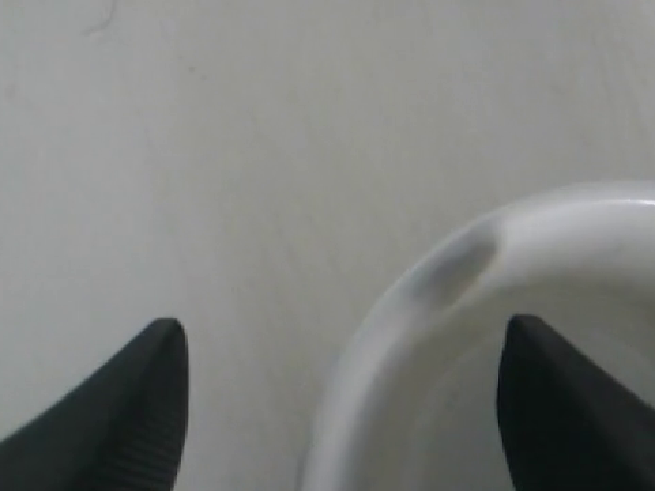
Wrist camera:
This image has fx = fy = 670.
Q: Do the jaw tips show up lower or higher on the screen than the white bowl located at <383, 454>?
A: Higher
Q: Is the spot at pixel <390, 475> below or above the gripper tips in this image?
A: Below
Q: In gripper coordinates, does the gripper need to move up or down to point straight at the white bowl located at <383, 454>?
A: Down
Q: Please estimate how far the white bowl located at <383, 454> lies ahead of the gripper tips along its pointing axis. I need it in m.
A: 0.025 m
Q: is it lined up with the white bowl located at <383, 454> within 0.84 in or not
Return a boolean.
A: False
